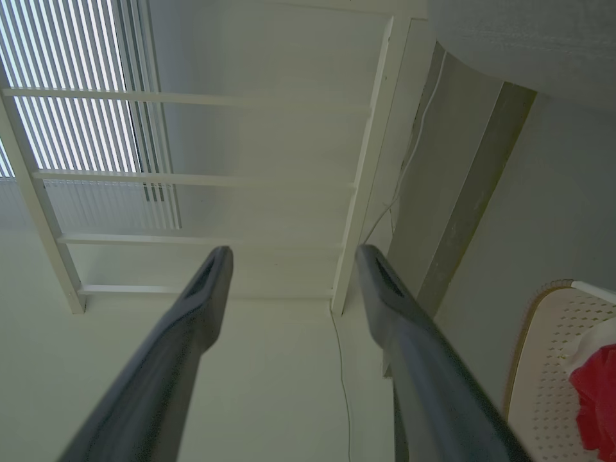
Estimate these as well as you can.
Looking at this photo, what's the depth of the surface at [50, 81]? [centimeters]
65.7 cm
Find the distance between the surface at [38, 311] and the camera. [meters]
0.964 m
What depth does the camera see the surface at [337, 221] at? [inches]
42.6 in
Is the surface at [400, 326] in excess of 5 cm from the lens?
Yes
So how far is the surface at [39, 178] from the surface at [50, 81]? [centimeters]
25.3 cm
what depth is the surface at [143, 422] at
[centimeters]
5.3 cm
